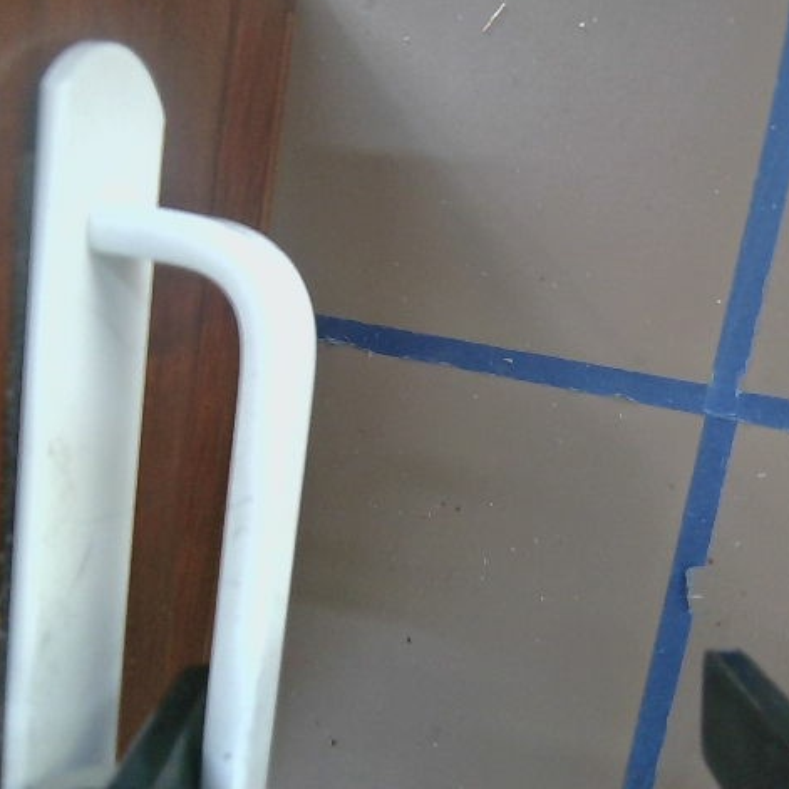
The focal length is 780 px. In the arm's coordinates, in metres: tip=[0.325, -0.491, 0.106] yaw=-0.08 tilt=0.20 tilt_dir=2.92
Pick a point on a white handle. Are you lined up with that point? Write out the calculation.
White handle: pixel (103, 118)
Where the gripper would land: (503, 535)
Gap right in the image ≈ -0.047 m
Gap up in the image ≈ 0.104 m
Image right, in the arm's axes = (cos(yaw), sin(yaw)) = (cos(-0.08), sin(-0.08)) = (0.997, -0.080)
Image up, in the arm's axes = (-sin(yaw), cos(yaw)) = (0.080, 0.997)
Move = gap right × image right + gap up × image up = -0.047 × (0.997, -0.080) + 0.104 × (0.080, 0.997) = (-0.039, 0.107) m
New position = tip + move = (0.325, -0.491) + (-0.039, 0.107) = (0.286, -0.384) m
Length of the move = √((-0.039)² + 0.107²) = 0.114 m
Lined up (within 0.02 m)? 0.114 ≥ 0.02, so no
